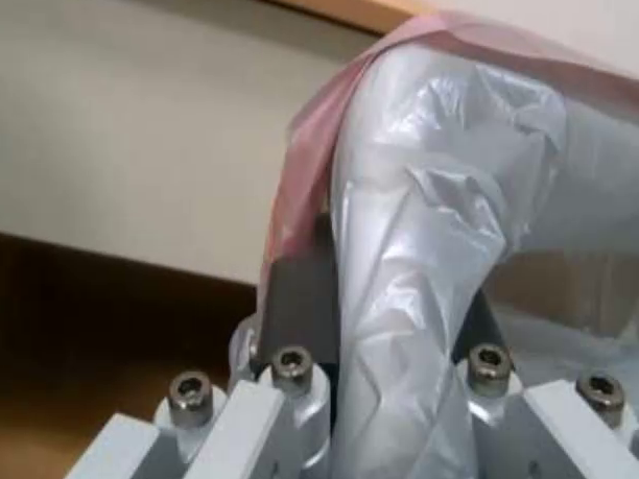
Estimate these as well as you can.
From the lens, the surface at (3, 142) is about 31 centimetres away.
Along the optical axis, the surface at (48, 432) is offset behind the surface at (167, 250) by 15 centimetres.
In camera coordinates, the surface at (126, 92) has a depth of 31 centimetres.
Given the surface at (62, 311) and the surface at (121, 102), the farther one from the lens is the surface at (62, 311).
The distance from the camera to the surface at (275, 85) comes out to 31 centimetres.
